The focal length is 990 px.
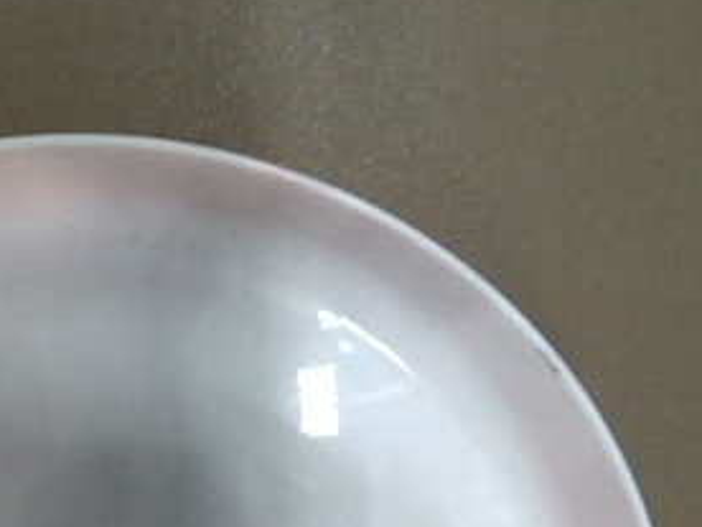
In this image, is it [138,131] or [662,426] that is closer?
[138,131]

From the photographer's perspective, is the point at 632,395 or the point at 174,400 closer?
the point at 174,400

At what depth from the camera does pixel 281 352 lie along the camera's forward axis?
0.508ft

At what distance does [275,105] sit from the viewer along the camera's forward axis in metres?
0.160

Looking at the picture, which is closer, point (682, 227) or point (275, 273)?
point (275, 273)

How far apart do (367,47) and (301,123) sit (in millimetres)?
16

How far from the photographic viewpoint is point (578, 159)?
17.1 centimetres

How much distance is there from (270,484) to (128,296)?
1.50 inches

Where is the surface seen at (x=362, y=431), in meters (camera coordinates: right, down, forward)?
(0.002, 0.027, 0.158)

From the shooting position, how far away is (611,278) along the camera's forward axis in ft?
0.567

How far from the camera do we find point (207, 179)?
145mm

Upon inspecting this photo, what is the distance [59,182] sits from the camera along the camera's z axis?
142 millimetres

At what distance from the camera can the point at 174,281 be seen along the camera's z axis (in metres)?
0.151

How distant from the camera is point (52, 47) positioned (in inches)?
6.01

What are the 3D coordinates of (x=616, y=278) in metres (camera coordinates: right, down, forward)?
(0.045, 0.003, 0.173)

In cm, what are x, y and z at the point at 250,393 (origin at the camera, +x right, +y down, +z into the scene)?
(-1.6, 2.1, 15.5)

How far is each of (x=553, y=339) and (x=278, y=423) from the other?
5.0cm

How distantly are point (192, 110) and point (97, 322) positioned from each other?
0.121 ft

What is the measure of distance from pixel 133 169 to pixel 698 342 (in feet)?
0.332

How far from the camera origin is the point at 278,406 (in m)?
0.156

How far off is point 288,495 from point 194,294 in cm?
3.6
